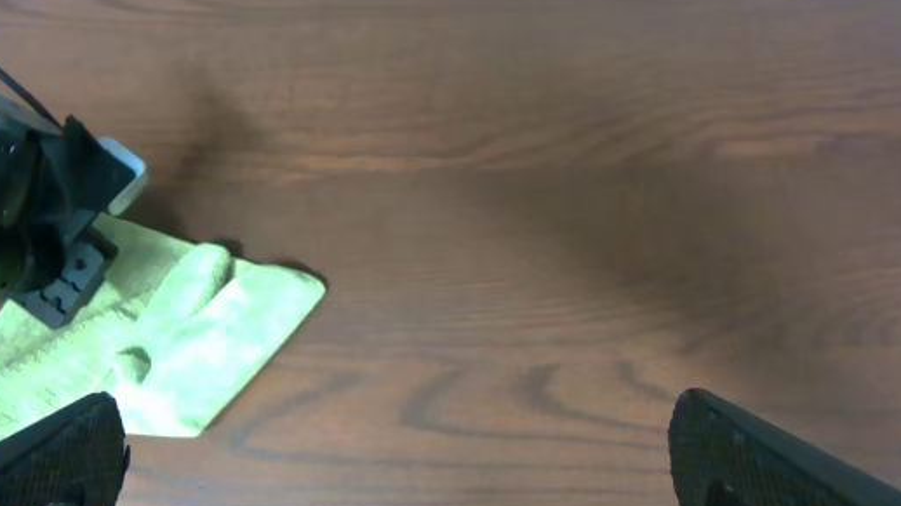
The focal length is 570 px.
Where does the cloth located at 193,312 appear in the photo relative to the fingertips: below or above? In the photo, the cloth located at 193,312 is above the fingertips.
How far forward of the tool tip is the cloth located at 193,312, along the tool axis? 0.293 m from the fingertips.
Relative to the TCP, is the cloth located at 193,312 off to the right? No.
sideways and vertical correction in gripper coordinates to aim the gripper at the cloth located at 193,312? It's 0.151 m to the left and 0.166 m down in the gripper's frame.
